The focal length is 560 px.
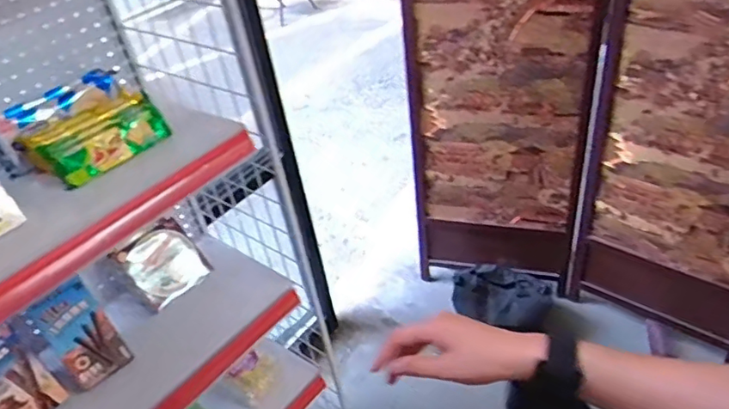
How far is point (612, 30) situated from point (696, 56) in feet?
0.60

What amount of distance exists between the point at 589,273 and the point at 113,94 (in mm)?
1441

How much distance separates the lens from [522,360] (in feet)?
1.52

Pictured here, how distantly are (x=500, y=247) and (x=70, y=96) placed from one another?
52.42 inches

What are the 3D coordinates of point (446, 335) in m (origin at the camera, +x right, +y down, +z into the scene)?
(0.072, 0.115, 0.490)

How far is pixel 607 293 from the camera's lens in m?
1.73

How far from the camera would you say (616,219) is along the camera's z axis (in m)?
1.56

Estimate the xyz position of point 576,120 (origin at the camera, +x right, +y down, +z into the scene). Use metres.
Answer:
(0.557, -0.220, 1.465)

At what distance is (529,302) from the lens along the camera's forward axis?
5.569ft

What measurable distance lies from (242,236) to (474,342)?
665mm

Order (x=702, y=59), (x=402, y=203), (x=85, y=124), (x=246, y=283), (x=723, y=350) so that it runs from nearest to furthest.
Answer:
1. (x=85, y=124)
2. (x=246, y=283)
3. (x=702, y=59)
4. (x=723, y=350)
5. (x=402, y=203)

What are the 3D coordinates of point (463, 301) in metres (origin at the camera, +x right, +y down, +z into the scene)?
(0.299, 0.291, 1.677)

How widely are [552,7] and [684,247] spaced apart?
73.0 cm

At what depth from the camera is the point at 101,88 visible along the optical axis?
84.9cm

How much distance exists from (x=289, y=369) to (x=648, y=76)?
1.04m

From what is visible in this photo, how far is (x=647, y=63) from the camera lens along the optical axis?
4.186 feet

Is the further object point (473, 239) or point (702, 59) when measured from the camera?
point (473, 239)

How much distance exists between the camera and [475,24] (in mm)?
1382

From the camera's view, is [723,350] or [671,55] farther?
[723,350]

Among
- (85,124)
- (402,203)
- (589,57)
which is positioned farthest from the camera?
(402,203)

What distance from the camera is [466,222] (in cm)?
176.0

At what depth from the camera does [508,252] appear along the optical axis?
179.1 cm
